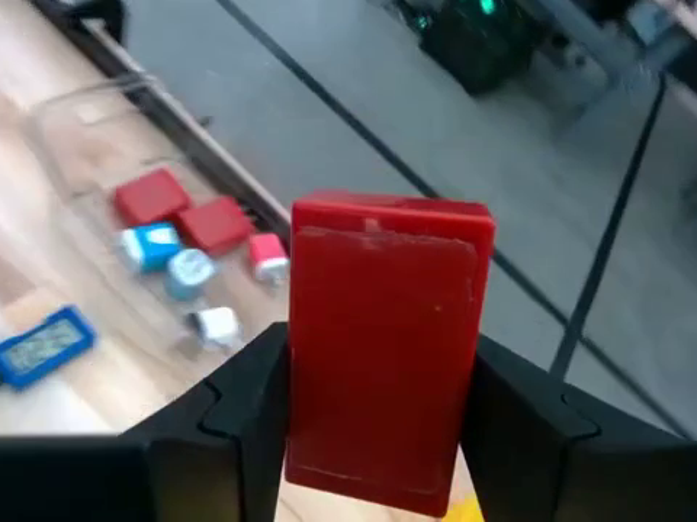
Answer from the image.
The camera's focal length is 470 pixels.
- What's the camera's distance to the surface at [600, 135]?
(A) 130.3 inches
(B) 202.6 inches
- A
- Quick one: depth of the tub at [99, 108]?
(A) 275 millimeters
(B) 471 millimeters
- B
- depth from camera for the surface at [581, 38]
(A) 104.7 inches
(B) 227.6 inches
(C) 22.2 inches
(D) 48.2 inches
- A
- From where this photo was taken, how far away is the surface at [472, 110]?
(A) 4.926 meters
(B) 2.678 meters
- B
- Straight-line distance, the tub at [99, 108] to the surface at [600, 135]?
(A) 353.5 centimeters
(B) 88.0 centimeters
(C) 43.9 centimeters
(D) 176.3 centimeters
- A
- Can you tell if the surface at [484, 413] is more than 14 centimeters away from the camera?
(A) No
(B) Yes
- A
